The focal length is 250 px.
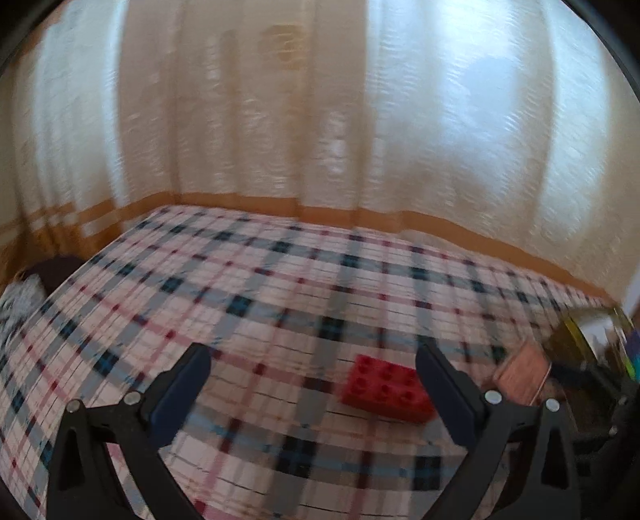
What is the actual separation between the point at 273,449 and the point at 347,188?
0.303 meters

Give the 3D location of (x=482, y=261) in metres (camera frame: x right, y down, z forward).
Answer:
(0.248, -0.002, 0.319)

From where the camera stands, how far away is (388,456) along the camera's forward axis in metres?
0.112

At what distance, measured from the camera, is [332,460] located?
4.30 inches

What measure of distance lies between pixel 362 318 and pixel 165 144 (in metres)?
0.403

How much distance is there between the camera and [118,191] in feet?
1.134

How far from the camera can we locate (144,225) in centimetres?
32.9

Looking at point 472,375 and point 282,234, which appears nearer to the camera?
point 472,375

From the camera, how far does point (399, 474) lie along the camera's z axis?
0.100 m

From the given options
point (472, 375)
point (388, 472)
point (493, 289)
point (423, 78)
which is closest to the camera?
point (388, 472)

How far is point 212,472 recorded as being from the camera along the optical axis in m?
0.092

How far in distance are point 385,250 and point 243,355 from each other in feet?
0.728

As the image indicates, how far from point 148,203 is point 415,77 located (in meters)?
0.479

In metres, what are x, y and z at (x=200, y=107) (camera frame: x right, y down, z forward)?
(-0.173, -0.230, 0.285)

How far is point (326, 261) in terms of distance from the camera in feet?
0.927

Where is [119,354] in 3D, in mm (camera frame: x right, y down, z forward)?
(-166, 75, 143)

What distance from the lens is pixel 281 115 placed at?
0.285 meters

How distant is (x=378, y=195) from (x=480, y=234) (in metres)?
0.171

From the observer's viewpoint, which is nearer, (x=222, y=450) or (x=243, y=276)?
(x=222, y=450)

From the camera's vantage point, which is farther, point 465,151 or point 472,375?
point 465,151

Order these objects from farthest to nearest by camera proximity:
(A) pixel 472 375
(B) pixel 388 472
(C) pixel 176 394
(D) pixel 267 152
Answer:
(D) pixel 267 152 > (A) pixel 472 375 > (B) pixel 388 472 > (C) pixel 176 394

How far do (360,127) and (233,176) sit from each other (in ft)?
0.662

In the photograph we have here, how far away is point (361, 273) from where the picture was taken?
268 mm
